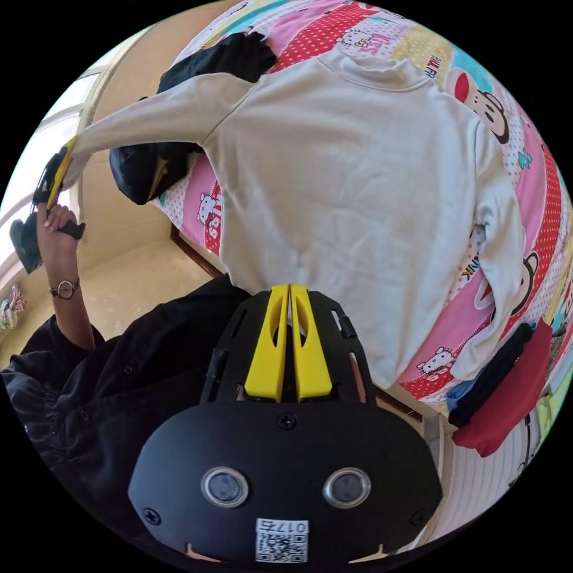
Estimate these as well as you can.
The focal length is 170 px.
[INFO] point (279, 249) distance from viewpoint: 34.9 cm
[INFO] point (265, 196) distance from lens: 31.0 cm
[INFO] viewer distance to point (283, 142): 24.7 cm
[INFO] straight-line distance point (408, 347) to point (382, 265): 19.4 cm
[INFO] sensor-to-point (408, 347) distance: 29.4 cm
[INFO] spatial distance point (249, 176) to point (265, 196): 6.4 cm
